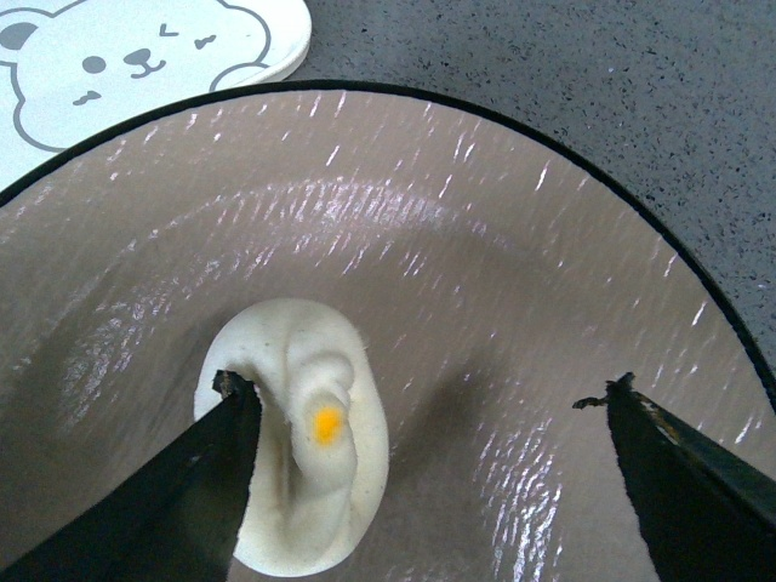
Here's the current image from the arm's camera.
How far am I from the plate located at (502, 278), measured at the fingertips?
2.3 inches
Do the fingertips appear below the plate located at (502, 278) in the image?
yes
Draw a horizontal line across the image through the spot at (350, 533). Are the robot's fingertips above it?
yes
